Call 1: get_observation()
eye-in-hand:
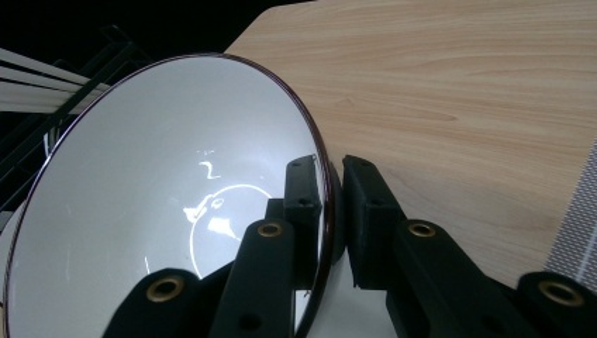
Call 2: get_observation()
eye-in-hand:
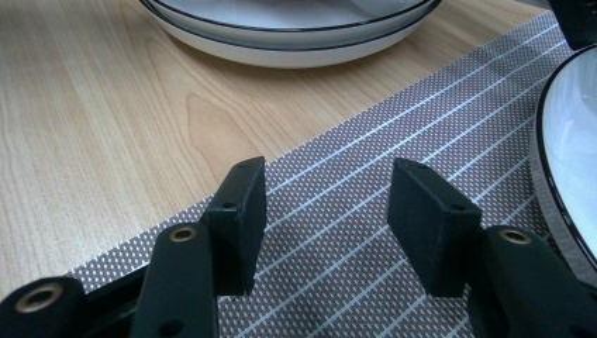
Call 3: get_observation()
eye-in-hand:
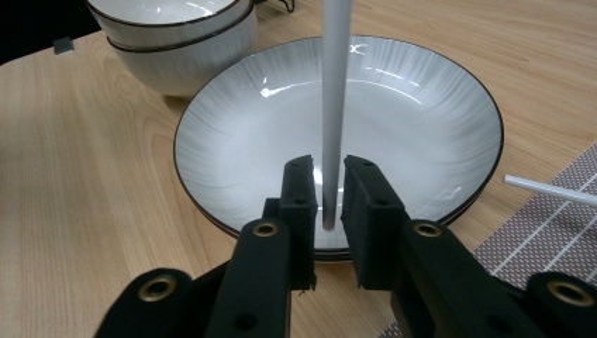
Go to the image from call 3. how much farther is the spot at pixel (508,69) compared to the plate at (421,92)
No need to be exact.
41 mm
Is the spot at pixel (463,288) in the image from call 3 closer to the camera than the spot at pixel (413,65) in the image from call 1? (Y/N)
Y
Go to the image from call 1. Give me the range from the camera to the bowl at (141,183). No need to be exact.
188 mm
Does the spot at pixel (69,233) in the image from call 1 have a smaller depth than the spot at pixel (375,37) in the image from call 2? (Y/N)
N
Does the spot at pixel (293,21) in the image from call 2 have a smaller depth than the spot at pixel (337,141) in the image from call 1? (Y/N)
Y
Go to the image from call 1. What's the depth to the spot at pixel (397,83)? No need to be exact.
275 mm
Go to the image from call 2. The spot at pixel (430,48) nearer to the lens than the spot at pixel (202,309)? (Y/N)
N
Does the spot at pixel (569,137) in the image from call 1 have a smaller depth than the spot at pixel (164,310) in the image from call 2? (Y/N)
N
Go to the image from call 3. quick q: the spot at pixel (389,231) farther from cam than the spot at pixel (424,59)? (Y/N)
N
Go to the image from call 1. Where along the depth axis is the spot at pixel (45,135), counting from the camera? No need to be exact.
261 mm
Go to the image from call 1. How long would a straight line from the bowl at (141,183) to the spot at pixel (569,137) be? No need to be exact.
258 mm
